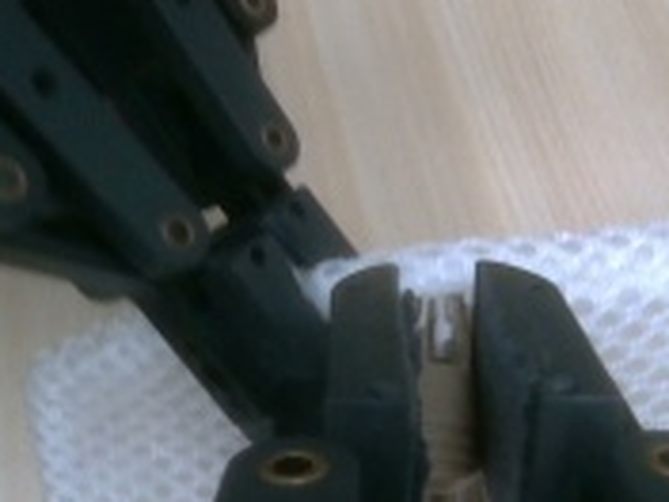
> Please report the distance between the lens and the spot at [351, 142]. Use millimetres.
~186 millimeters.
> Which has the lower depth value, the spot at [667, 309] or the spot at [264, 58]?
The spot at [667, 309].
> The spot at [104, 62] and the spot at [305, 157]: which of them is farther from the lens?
The spot at [305, 157].
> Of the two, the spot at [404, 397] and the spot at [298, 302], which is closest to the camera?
The spot at [404, 397].
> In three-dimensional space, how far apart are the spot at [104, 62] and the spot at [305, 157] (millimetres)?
~66 millimeters.
